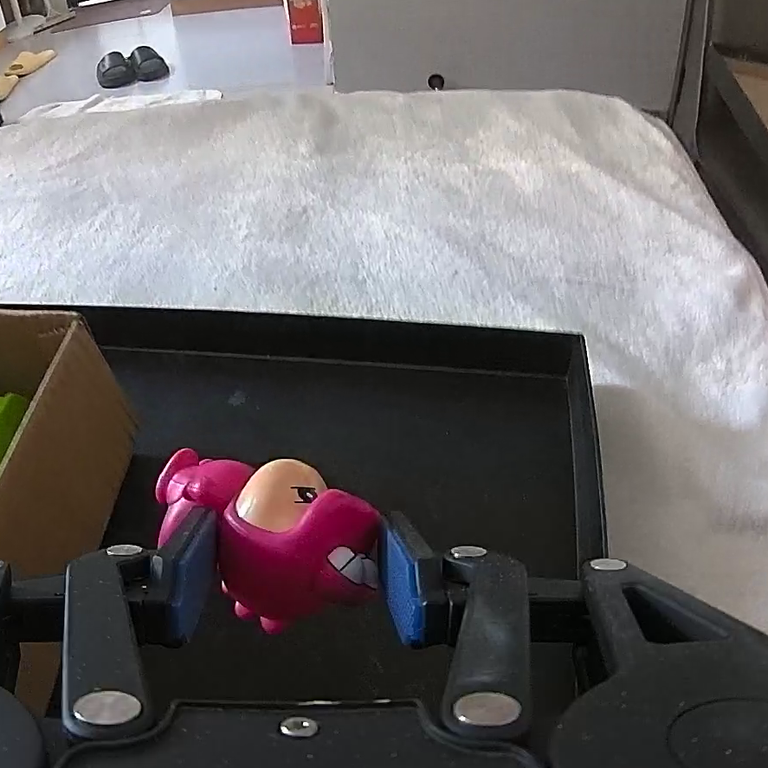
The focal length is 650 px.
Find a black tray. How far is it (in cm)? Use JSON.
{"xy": [466, 431], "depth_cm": 32.4}
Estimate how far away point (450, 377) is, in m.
0.349
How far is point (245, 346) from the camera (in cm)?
37.0
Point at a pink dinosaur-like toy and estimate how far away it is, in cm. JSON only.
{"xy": [293, 537], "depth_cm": 12.5}
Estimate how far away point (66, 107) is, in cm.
182.3
